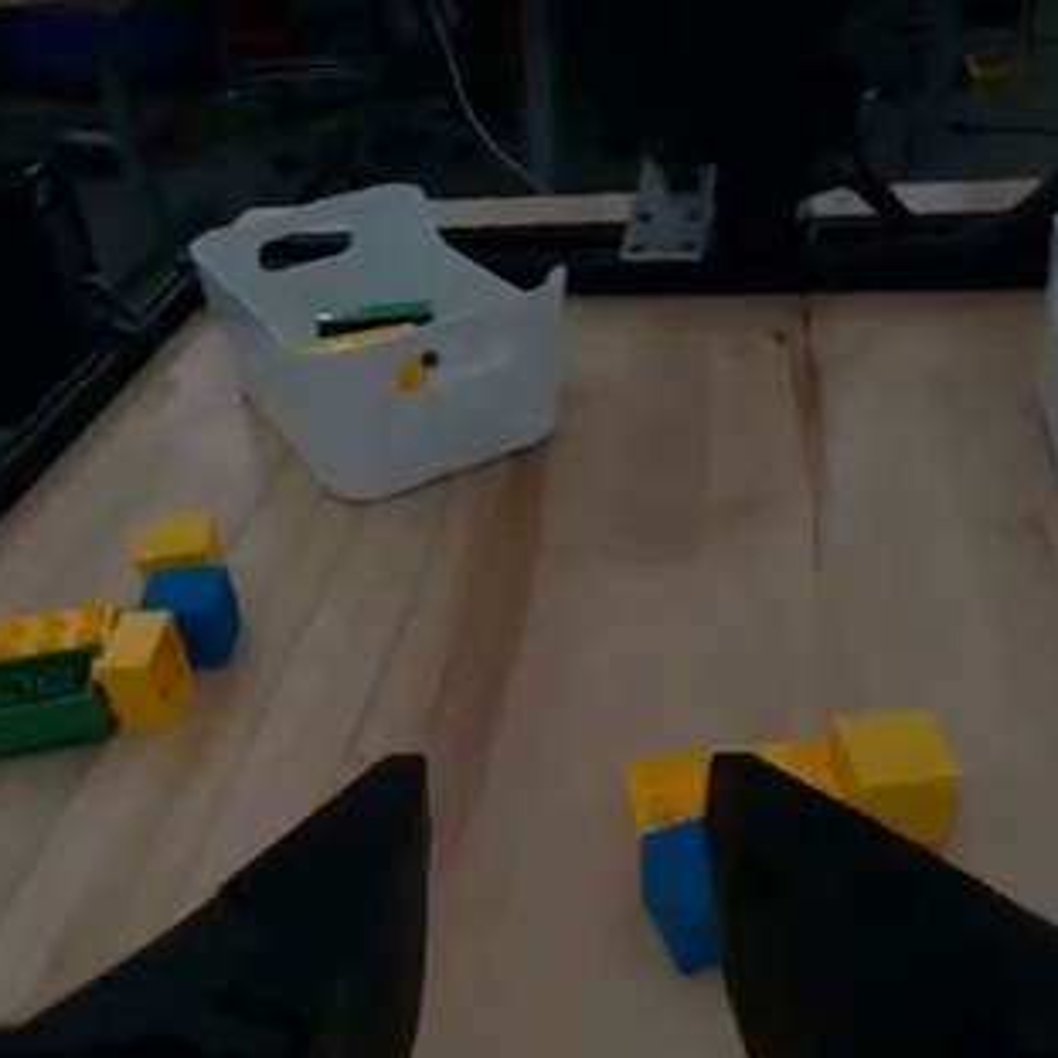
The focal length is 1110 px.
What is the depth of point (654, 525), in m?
0.480
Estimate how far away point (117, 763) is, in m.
0.400
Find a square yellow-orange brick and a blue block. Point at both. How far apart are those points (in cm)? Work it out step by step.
Square yellow-orange brick: pixel (893, 760), depth ≈ 32.3 cm
Blue block: pixel (188, 593), depth ≈ 42.7 cm
Gap across the image ≈ 24.0 cm
Depth gap = 42.7 - 32.3 = 10.4 cm
Total distance = √(gap across the image² + depth gap²) = √(24.0² + 10.4²) = 26.2 cm
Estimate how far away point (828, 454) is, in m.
0.512
